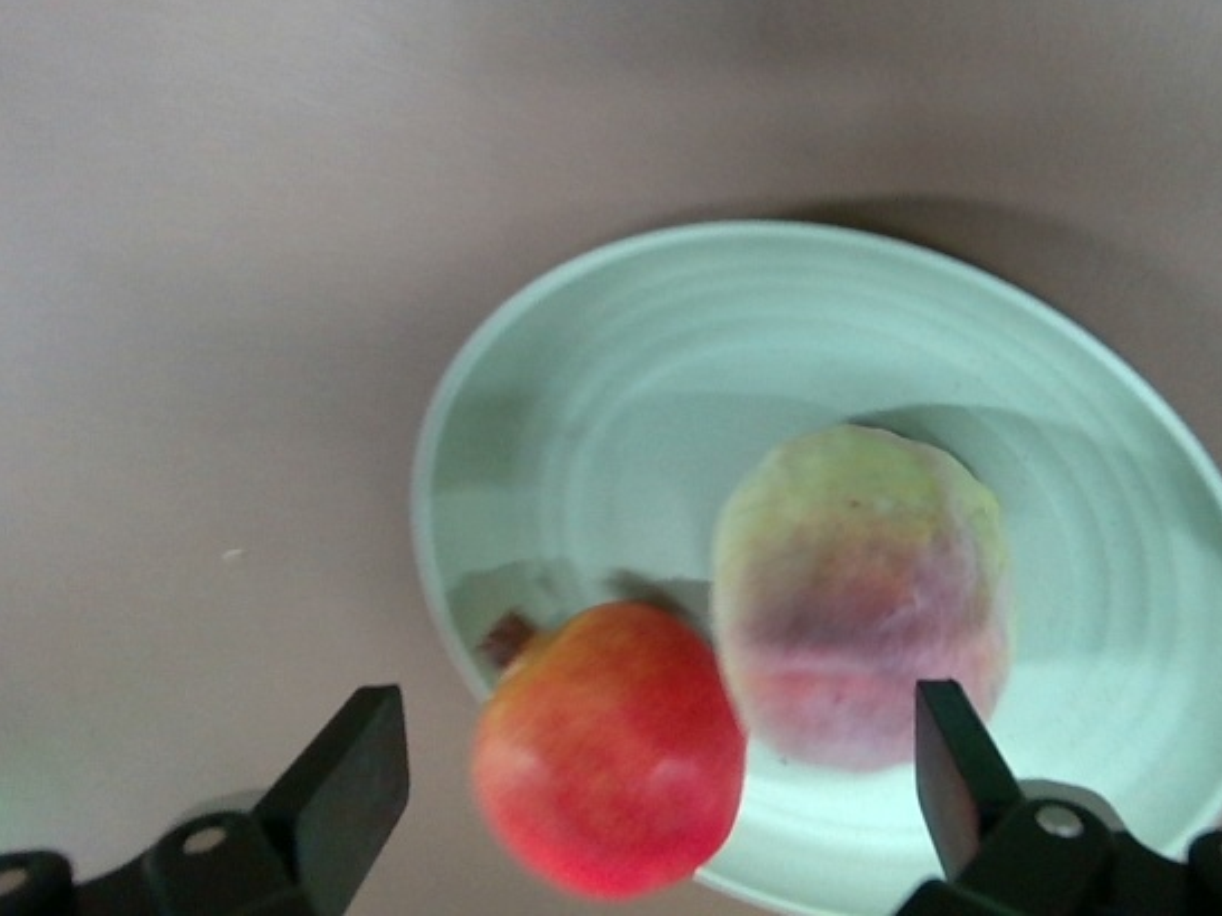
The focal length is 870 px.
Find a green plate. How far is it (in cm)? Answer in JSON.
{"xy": [602, 414], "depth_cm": 25.4}
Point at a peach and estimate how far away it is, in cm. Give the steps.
Position in the image: (858, 546)
Endpoints: (851, 425), (867, 768)
Span in pixels = √((867 − 851)² + (768 − 425)²) = 343 px
True span ≈ 8.2 cm
Distance = focal length × true span / span in pixels = 870 × 8.2 / 343 = 20.8 cm
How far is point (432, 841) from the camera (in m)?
0.386
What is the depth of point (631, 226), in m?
0.232
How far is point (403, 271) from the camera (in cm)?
26.1
